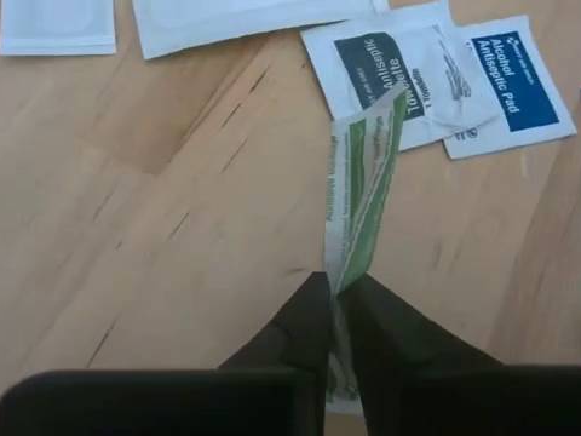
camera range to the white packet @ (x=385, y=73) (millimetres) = 134
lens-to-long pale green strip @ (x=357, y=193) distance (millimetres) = 111
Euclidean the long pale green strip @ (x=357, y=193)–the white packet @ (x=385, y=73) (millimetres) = 51
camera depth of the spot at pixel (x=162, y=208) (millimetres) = 117
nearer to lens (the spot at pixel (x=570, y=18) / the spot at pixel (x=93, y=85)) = spot at pixel (x=93, y=85)
